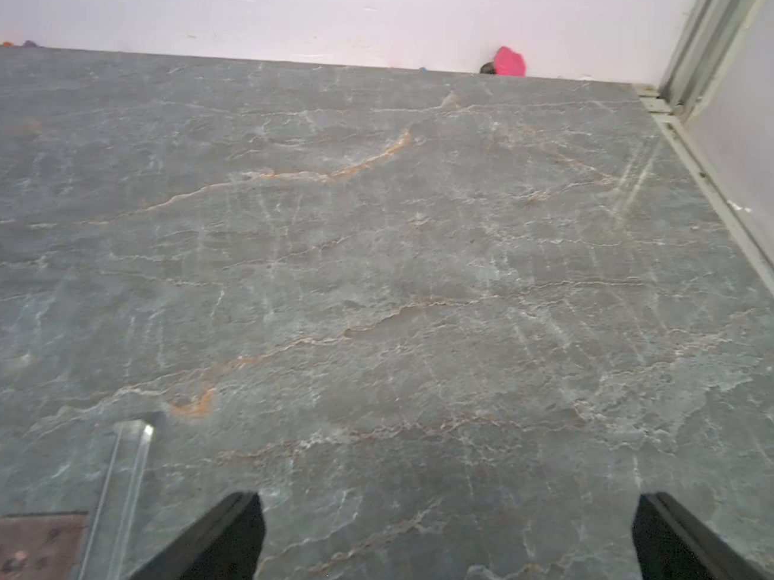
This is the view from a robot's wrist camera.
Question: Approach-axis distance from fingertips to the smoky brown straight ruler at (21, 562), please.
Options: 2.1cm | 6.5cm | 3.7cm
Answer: 2.1cm

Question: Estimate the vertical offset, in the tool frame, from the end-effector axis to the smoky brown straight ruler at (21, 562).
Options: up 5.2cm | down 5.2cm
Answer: down 5.2cm

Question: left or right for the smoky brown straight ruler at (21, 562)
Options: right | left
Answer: left

